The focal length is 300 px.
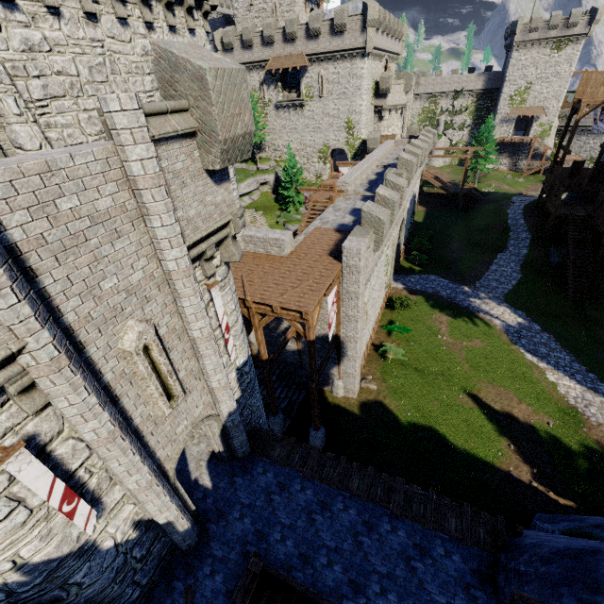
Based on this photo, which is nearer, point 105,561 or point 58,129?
point 105,561

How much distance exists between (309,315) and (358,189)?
16817 mm

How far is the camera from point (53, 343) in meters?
4.49

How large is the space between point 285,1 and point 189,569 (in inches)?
2192

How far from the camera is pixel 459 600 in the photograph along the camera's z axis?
7.80 m

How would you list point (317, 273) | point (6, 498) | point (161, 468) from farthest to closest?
point (317, 273), point (161, 468), point (6, 498)

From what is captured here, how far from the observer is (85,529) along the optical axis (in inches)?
232

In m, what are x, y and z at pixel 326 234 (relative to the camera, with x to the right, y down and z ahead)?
(1.40, -3.93, 17.61)

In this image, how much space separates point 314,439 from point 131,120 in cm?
1631

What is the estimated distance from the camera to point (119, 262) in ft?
19.0

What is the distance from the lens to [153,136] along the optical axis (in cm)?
536

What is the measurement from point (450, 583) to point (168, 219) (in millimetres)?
11499

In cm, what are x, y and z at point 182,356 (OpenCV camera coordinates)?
(-310, 141, 784)

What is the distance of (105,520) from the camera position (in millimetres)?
6617

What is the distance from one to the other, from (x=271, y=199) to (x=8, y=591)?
40.3 m

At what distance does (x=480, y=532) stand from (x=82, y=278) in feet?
39.9

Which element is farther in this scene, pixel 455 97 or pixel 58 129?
pixel 455 97

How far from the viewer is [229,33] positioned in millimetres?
38062

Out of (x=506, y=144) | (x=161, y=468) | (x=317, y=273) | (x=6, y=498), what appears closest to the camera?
(x=6, y=498)

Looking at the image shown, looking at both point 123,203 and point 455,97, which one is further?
point 455,97

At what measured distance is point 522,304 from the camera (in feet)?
87.7

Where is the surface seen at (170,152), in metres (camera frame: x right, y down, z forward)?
(-2.57, -2.92, 5.89)

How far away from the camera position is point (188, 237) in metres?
6.70
